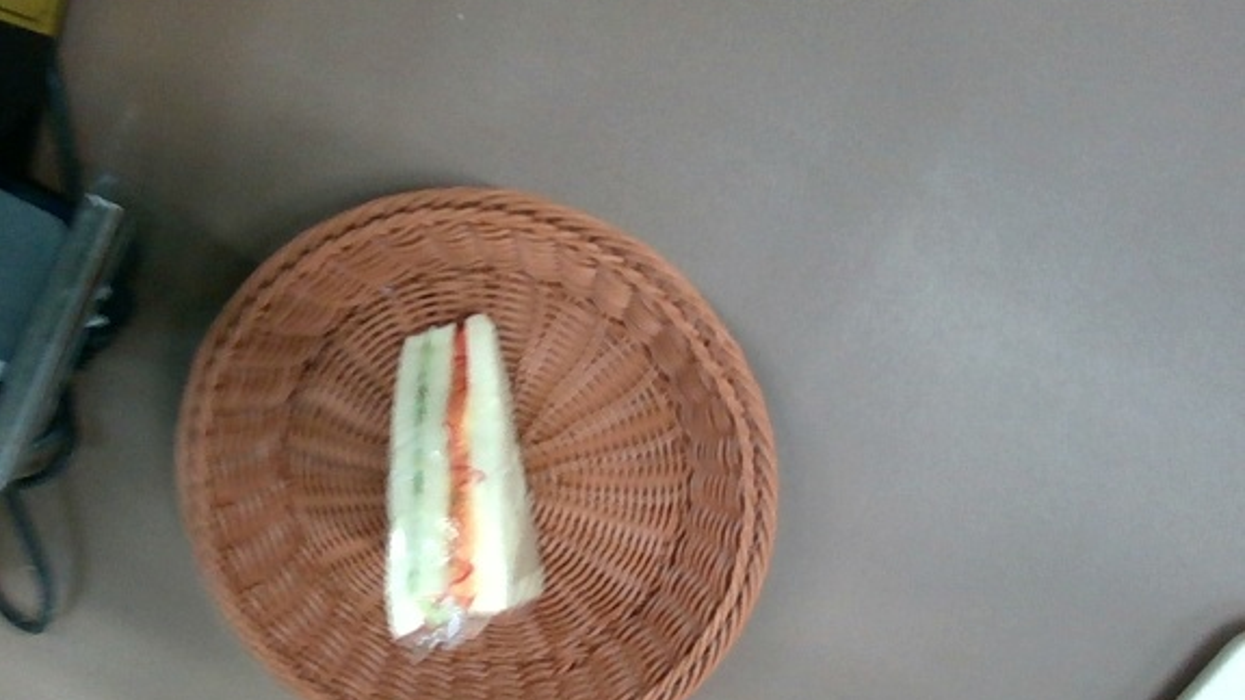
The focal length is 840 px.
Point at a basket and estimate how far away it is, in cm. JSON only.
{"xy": [693, 584], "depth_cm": 43.1}
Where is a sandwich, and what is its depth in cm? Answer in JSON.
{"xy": [455, 486], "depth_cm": 35.8}
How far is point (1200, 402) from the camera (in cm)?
41.7
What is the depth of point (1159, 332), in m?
0.409
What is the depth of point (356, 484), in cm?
45.1
